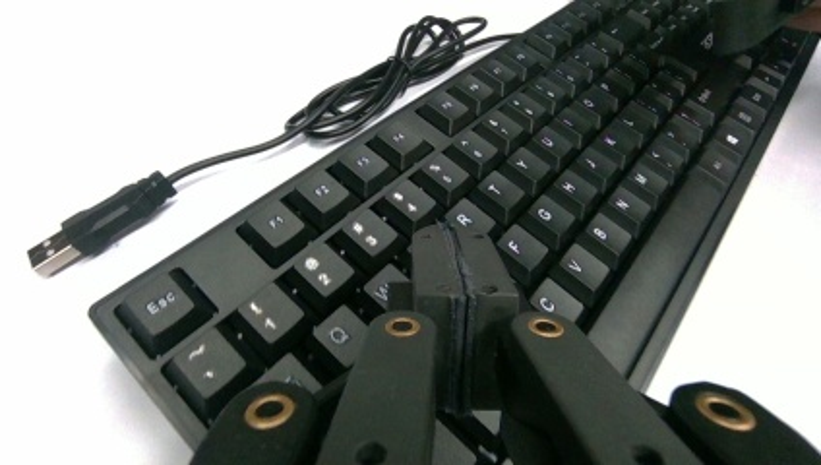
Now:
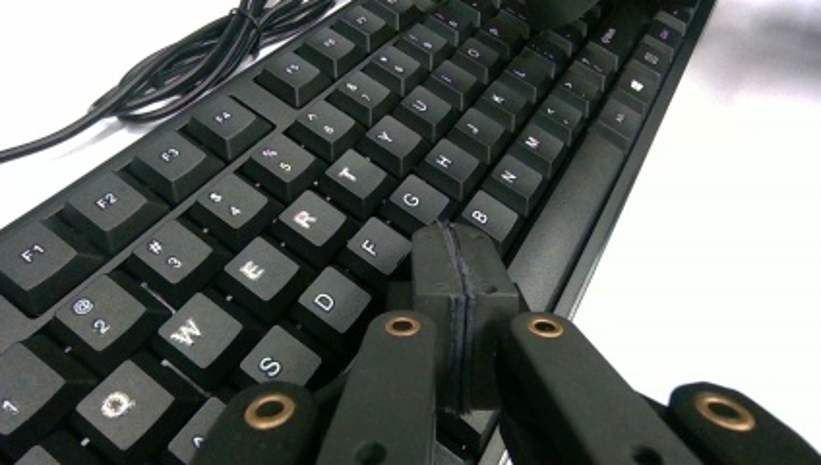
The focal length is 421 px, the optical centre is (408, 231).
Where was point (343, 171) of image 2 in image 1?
[491, 187]
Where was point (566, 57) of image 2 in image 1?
[667, 111]
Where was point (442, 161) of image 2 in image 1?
[567, 187]
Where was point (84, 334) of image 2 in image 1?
[314, 282]
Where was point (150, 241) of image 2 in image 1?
[353, 222]
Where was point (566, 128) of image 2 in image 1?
[669, 170]
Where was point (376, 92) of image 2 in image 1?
[512, 128]
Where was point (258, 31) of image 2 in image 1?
[409, 75]
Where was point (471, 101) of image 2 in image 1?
[588, 142]
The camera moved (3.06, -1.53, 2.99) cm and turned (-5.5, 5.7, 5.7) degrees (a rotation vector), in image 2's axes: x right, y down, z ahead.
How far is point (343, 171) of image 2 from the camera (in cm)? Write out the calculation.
Same point in image 1: (491, 187)
Lens distortion: small
With the camera's turn undone = (491, 187) rotated by (5.5, -5.7, -5.7) degrees = (442, 141)
Shift in x = 442 - 343 = 99 px
Pixels from centre = 442 - 408 = 34 px
Depth = (focal length · move right - pixels from centre · move ahead) / shift = (421 · 3.06 - 34 · 2.99) / 99 = (1288.26 - 101.66) / 99 = 1186.6 / 99 = 12.0 cm
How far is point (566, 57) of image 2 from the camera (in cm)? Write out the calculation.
Same point in image 1: (667, 111)
Lens distortion: small
With the camera's turn undone = (667, 111) rotated by (5.5, -5.7, -5.7) degrees = (606, 51)
Shift in x = 606 - 566 = 40 px
Pixels from centre = 606 - 408 = 198 px
Depth = (focal length · move right - pixels from centre · move ahead) / shift = (421 · 3.06 - 198 · 2.99) / 40 = (1288.26 - 592.02) / 40 = 696.24 / 40 = 17.4 cm
